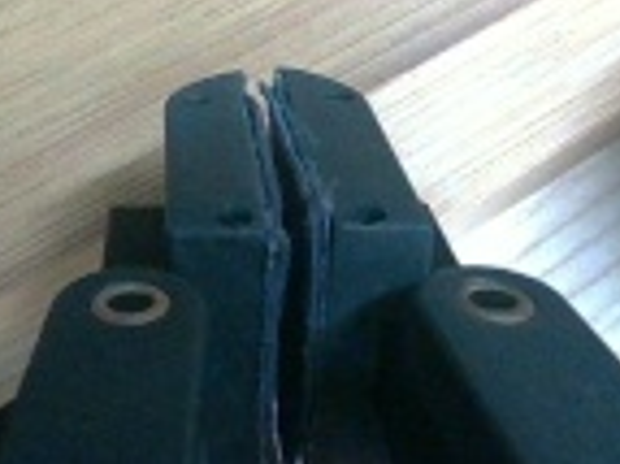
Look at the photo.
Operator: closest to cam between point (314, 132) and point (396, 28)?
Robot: Point (314, 132).
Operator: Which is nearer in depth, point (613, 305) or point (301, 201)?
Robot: Point (301, 201).
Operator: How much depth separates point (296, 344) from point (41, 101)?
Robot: 4.6 cm.
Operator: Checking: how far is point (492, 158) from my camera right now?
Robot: 12.4 cm.
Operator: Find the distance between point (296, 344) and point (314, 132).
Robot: 2.1 cm.
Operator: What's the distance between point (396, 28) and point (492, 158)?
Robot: 2.6 cm.
